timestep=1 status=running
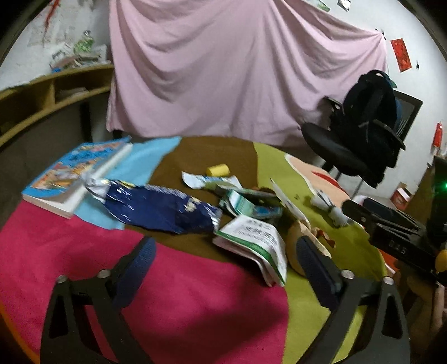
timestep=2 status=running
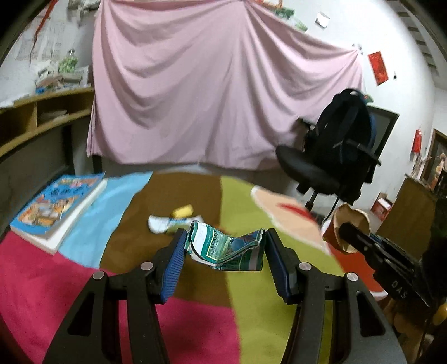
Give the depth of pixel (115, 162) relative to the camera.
38.4 inches.
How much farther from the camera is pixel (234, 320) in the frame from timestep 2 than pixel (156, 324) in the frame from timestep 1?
1.7 inches.
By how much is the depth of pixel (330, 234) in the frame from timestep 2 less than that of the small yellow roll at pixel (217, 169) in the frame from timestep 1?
3.3 inches.
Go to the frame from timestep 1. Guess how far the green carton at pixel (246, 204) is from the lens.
7.2 inches.
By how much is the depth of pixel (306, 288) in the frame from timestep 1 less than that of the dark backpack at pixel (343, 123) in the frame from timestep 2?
18.7 inches.
